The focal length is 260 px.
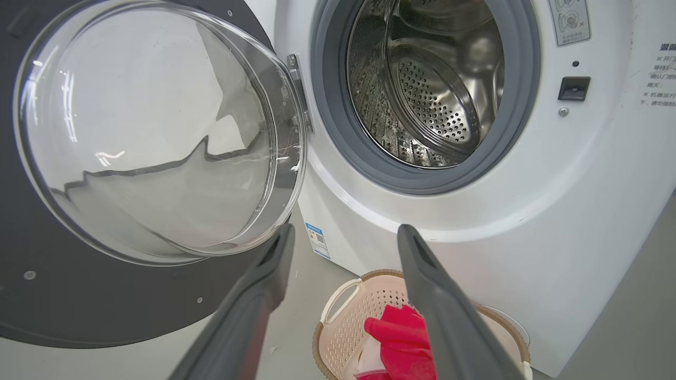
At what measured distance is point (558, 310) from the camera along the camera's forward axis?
34.0 centimetres

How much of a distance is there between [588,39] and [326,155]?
412 mm

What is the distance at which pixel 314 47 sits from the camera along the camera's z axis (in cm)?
43.5

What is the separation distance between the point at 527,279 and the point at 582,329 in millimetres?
93

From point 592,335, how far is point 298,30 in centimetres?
62.7

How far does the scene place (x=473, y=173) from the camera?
351mm

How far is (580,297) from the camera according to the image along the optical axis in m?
0.313

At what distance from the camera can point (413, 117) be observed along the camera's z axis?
2.398ft

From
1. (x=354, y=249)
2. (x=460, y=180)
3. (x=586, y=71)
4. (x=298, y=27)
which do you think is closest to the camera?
(x=586, y=71)

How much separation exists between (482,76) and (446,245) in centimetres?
45.0

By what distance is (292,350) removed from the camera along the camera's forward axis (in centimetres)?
54.8

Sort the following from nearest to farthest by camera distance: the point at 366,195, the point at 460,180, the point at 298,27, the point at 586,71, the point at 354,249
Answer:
the point at 586,71 → the point at 460,180 → the point at 298,27 → the point at 366,195 → the point at 354,249

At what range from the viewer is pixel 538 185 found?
30.0cm

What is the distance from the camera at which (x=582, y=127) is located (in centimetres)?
25.0

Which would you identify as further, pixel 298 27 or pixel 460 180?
pixel 298 27

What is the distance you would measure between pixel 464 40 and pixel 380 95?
0.229 metres

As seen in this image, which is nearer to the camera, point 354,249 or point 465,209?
point 465,209

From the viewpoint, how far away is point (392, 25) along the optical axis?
0.642 meters

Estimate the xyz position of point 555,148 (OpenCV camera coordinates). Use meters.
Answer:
(0.240, -0.045, 0.275)

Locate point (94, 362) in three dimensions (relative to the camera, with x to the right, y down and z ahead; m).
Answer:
(-0.583, 0.421, 0.590)

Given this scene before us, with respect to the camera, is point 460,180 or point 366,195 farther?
point 366,195

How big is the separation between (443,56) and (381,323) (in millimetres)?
627

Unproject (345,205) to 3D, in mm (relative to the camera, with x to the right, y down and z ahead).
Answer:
(20, 36, 551)
